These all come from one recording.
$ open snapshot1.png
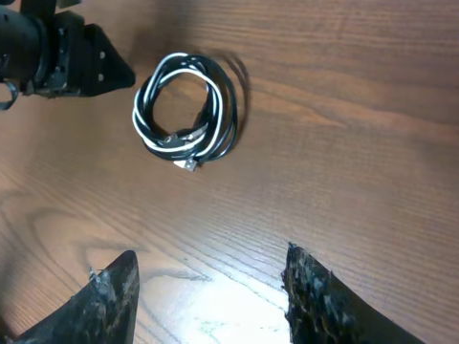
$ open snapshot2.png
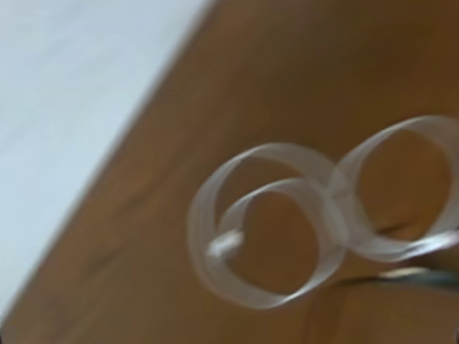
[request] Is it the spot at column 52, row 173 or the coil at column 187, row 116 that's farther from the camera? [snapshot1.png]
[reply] spot at column 52, row 173
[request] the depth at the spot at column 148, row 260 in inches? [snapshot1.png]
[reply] 13.7
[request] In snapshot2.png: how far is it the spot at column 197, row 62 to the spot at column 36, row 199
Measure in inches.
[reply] 9.8
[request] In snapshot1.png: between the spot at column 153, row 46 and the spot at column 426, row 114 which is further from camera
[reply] spot at column 153, row 46
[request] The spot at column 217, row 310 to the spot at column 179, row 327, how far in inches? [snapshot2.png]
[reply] 1.9
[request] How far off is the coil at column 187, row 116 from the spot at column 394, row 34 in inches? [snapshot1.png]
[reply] 8.5
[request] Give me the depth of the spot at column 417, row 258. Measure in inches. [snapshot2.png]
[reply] 14.2
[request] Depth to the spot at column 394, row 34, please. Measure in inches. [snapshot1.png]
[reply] 11.3
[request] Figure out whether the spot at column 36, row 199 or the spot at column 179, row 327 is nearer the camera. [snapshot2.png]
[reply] spot at column 179, row 327
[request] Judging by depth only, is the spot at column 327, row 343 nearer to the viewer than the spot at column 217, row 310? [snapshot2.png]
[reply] Yes
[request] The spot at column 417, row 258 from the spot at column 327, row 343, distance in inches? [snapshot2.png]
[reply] 3.9
